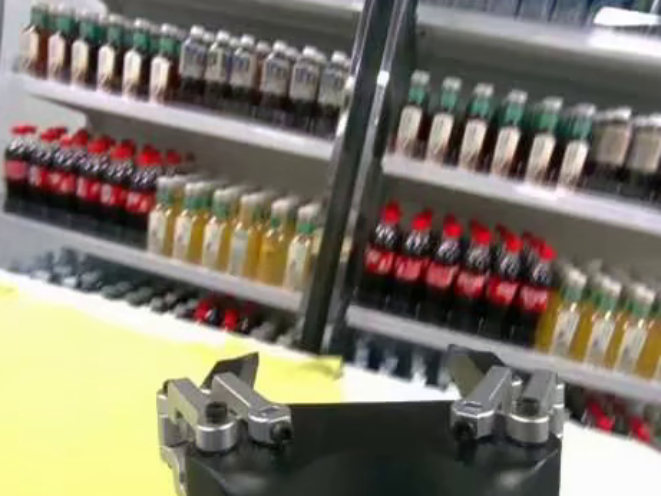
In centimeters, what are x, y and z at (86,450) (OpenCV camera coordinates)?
(-15.0, 12.5, 29.3)

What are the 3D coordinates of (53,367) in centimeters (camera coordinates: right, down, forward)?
(-21.2, 9.2, 36.7)

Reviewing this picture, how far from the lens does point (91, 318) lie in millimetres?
443

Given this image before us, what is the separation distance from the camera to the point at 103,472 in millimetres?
279

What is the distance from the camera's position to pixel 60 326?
16.68 inches

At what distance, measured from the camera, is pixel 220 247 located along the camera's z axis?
0.769m

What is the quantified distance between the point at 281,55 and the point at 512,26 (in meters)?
0.362

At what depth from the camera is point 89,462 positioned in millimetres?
285

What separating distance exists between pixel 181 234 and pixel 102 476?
530 millimetres

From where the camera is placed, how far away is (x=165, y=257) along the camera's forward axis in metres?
0.778

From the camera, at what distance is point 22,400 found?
328 millimetres

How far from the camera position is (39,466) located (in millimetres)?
277

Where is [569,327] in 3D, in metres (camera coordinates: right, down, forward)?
(0.359, 0.119, 0.695)

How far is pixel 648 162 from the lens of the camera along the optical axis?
2.229 feet
